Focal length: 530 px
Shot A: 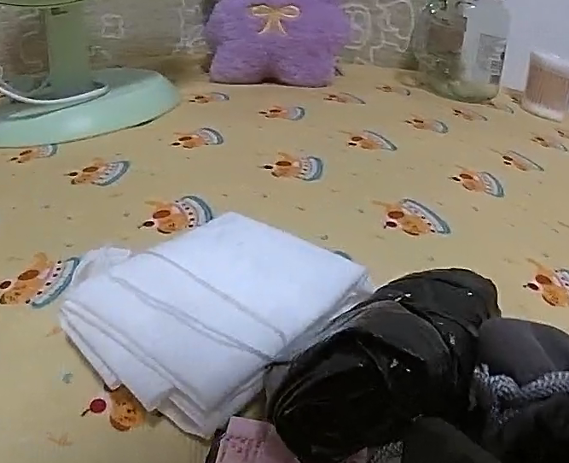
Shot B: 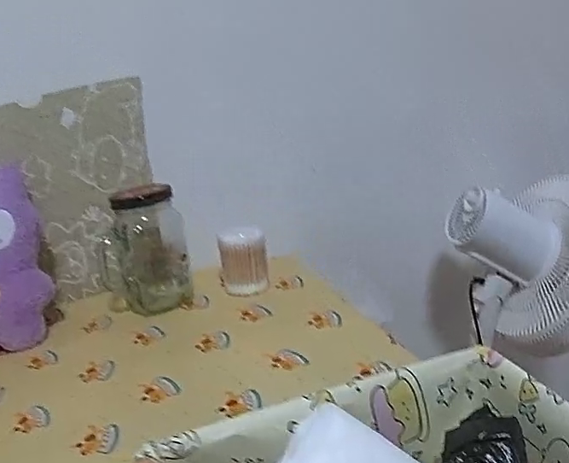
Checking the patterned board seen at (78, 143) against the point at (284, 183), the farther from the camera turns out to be the point at (284, 183).
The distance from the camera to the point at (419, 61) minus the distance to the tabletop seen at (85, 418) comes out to 39.1 centimetres.
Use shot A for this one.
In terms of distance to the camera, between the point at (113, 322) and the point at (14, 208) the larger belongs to the point at (14, 208).
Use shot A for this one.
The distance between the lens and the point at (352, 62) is 61.4 centimetres.
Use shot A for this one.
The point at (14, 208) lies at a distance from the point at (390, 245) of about 20.0 centimetres.
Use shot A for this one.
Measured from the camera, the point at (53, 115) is 36.8 centimetres away.
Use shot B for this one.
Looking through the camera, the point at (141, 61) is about 63.8 centimetres away.
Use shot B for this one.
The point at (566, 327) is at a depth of 64.5 centimetres.
